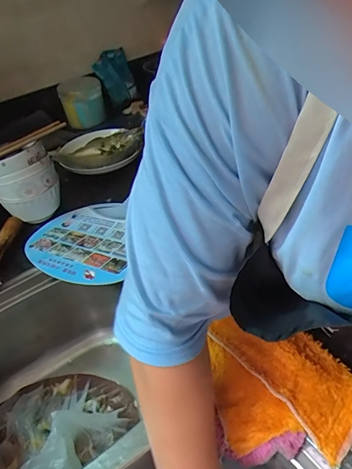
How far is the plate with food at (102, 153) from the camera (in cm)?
88.3
